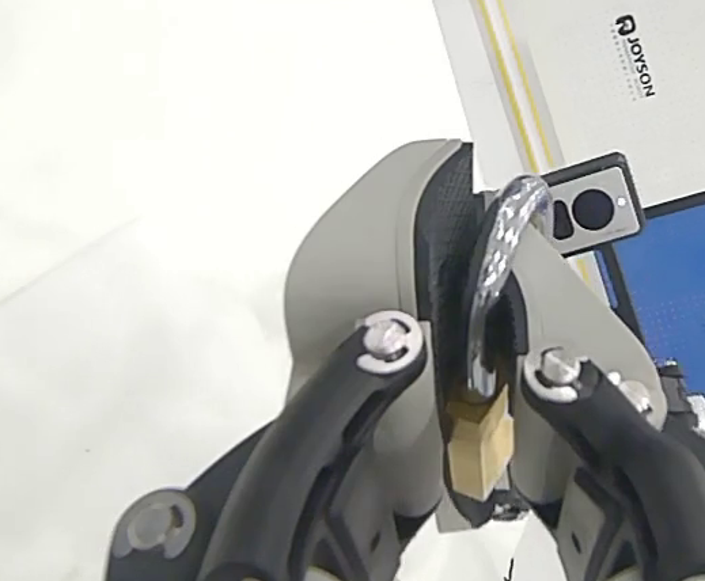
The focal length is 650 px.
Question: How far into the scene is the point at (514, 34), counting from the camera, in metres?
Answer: about 2.959 metres

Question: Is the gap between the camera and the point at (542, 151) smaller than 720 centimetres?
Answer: yes

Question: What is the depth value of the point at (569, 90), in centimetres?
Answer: about 290.3 centimetres

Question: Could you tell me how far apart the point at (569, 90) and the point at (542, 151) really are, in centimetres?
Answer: about 34.3 centimetres

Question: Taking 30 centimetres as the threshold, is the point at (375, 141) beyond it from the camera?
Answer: yes

